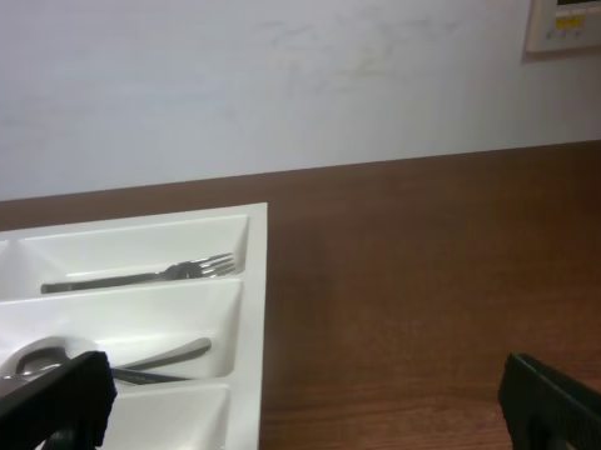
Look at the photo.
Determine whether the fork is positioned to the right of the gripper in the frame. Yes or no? No.
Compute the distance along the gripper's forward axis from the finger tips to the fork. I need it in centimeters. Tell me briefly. The fork: 29.4 cm.
